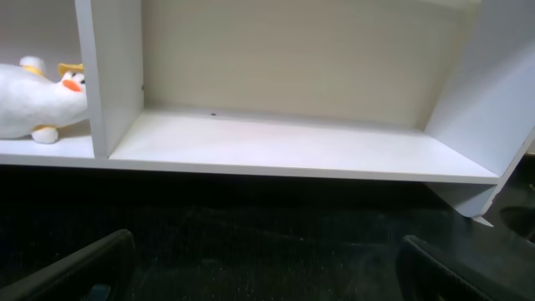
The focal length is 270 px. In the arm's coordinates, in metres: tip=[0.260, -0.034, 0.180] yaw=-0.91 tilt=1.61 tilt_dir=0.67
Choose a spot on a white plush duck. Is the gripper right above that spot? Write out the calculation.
White plush duck: pixel (34, 105)
Going straight down, the gripper lands: below the picture
Error right in the picture ≈ -0.249 m
Error up in the picture ≈ 0.203 m
Picture right, in the arm's axes = (cos(yaw), sin(yaw)) = (cos(-0.91), sin(-0.91)) = (0.614, -0.790)
Picture up, in the arm's axes = (-sin(yaw), cos(yaw)) = (0.790, 0.614)
Move = error right * picture right + error up * picture up = -0.249 * (0.614, -0.790) + 0.203 * (0.790, 0.614) = (0.007, 0.321) m
Goal = tip + move = (0.260, -0.034) + (0.007, 0.321) = (0.267, 0.287) m
Length of the move = sqrt(0.007^2 + 0.321^2) = 0.321 m
Lined up (within 0.02 m)? 0.321 >= 0.02, so no
